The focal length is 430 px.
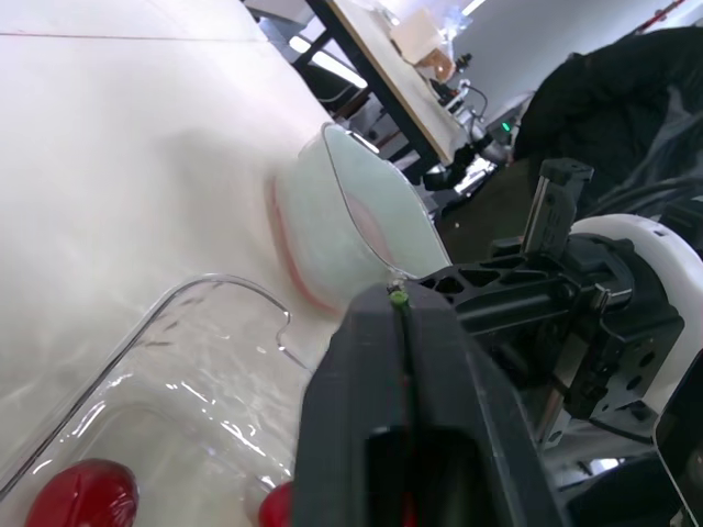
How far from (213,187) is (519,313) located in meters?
0.26

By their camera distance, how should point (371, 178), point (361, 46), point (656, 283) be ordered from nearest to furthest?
point (656, 283)
point (371, 178)
point (361, 46)

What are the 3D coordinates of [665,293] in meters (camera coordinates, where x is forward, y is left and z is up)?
(0.134, -0.098, -0.010)

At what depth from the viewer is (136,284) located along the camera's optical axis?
0.723 ft

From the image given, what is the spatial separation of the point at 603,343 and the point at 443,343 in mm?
81

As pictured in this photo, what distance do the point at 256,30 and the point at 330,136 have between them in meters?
0.32

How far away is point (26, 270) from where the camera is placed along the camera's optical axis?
0.594 ft

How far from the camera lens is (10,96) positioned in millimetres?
224

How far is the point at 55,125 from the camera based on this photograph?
23.6cm

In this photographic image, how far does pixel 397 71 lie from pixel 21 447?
1.27 meters

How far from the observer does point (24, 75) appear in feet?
0.78

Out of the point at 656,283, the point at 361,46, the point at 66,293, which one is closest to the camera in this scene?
the point at 656,283

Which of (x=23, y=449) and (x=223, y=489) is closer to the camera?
(x=23, y=449)

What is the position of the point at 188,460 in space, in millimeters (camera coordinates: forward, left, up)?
(194, 75, -90)

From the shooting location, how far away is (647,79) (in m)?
0.88

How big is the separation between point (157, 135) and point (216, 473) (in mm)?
226

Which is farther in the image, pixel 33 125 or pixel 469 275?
pixel 33 125

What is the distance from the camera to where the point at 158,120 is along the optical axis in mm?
313

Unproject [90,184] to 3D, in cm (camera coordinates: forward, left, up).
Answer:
(23.3, 14.3, 4.2)

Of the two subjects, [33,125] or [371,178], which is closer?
[33,125]

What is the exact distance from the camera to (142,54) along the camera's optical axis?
1.122 feet

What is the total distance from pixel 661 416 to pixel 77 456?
8.01 inches

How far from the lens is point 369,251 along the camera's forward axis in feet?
0.99
